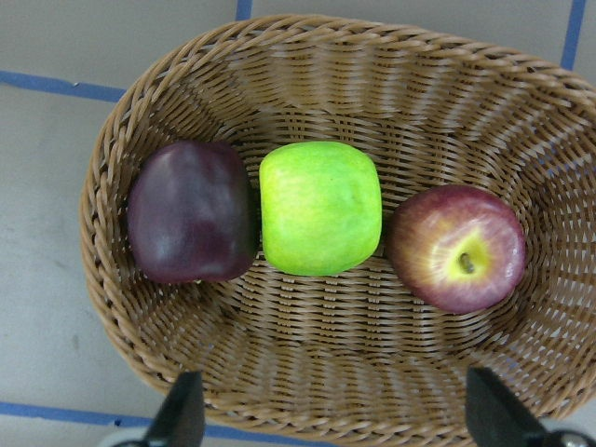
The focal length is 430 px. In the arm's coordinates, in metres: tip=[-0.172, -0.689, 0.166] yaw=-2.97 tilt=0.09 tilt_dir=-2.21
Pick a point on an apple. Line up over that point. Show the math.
Apple: at (453, 239)
Where the gripper would land: (304, 294)
Offset right in the image: about 0.079 m
Offset up in the image: about 0.043 m
Image right, in the arm's axes = (cos(yaw), sin(yaw)) = (cos(-2.97), sin(-2.97)) = (-0.985, -0.171)
Image up, in the arm's axes = (-sin(yaw), cos(yaw)) = (0.171, -0.985)
Move = offset right * image right + offset up * image up = 0.079 * (-0.985, -0.171) + 0.043 * (0.171, -0.985) = (-0.070, -0.056) m
Target = tip + move = (-0.172, -0.689) + (-0.070, -0.056) = (-0.242, -0.745) m
Distance to move = sqrt((-0.070)^2 + (-0.056)^2) = 0.090 m
Lined up already (within 0.02 m)? 0.090 >= 0.02, so no
